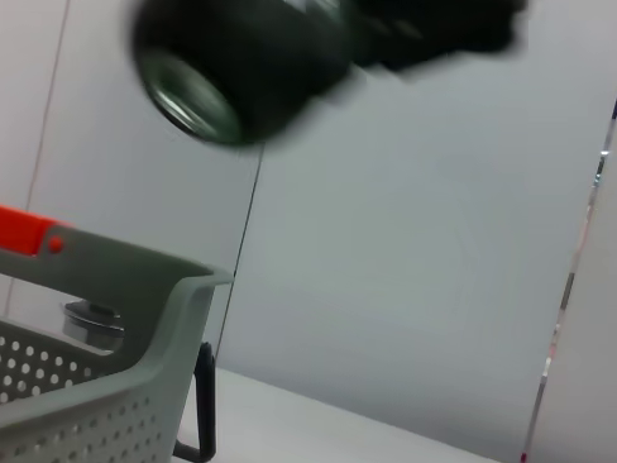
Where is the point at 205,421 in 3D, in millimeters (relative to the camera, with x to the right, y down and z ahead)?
(-78, 144, 578)

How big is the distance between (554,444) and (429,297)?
212mm

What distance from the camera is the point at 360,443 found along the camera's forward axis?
77.5 cm

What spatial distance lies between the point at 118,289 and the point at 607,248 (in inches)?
24.76

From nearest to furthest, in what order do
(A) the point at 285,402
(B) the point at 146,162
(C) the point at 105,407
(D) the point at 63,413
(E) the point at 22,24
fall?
(D) the point at 63,413
(C) the point at 105,407
(E) the point at 22,24
(B) the point at 146,162
(A) the point at 285,402

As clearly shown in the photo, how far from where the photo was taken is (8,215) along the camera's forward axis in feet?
1.434

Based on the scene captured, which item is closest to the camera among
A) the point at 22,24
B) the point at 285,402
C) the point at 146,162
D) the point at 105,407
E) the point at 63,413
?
the point at 63,413

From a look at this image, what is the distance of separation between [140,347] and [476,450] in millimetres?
599

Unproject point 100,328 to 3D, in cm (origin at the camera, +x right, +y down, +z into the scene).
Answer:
(-15.2, 7.1, 55.6)

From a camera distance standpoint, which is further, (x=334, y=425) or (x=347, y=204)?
(x=347, y=204)

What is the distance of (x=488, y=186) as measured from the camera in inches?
35.37

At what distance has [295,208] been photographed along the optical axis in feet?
3.119

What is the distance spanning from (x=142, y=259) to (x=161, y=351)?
105 millimetres

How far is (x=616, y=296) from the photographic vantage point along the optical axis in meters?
0.866

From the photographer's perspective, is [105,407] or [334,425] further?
[334,425]

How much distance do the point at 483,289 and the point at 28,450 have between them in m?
0.715

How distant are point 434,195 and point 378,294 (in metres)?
0.134

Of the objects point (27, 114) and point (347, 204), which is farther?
point (347, 204)

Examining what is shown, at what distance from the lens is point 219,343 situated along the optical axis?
97.0 cm

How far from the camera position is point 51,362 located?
0.422 meters

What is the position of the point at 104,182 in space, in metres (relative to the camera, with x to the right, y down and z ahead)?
(-0.186, -0.045, 0.699)

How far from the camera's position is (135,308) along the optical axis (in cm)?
40.5

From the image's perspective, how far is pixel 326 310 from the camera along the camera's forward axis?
939mm
